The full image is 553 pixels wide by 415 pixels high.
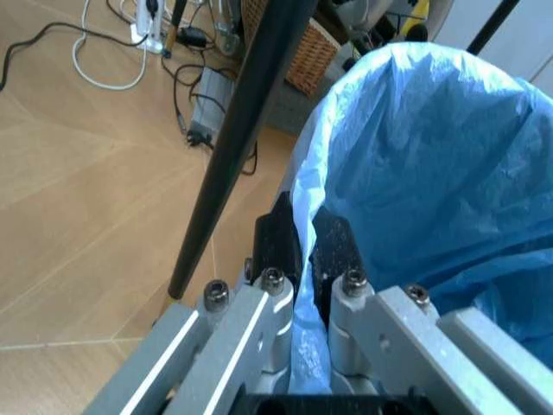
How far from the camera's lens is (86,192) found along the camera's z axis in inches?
23.92

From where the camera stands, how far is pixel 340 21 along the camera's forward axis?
1052 millimetres

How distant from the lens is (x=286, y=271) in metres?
0.096

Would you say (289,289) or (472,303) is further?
(472,303)

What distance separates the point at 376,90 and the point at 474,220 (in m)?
0.122

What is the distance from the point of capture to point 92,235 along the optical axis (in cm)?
56.8

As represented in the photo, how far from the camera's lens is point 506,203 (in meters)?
0.193

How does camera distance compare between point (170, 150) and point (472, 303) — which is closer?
point (472, 303)

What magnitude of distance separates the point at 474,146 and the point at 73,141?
77.6 cm

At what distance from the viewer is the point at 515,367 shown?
0.064 metres

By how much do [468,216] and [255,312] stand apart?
0.200m

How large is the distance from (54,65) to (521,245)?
3.236ft

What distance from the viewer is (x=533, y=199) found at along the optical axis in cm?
18.3

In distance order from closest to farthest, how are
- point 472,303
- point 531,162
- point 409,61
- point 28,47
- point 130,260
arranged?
point 409,61, point 531,162, point 472,303, point 130,260, point 28,47

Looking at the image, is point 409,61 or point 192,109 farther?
point 192,109

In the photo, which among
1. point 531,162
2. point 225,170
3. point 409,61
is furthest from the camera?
point 225,170

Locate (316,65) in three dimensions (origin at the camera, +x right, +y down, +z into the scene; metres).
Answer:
(0.156, -0.400, 1.035)

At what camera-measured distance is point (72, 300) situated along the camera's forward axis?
0.496 metres

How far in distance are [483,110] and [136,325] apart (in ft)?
1.864

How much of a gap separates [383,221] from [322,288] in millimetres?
146

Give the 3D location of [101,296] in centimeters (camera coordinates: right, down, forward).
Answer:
(-32.7, 12.5, 52.1)

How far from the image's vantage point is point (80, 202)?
1.936 ft

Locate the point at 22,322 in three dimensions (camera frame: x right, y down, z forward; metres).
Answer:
(-0.412, 0.139, 0.449)
